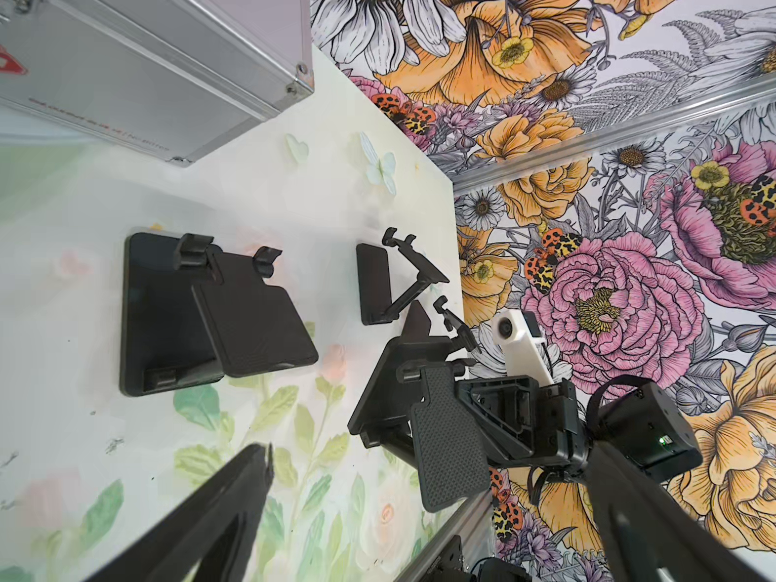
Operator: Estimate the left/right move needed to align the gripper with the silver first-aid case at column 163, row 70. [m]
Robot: left 0.154 m
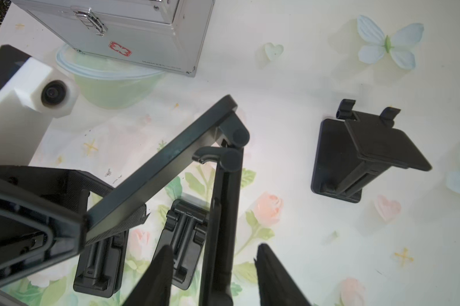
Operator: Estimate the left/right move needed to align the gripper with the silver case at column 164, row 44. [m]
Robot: left 0.074 m
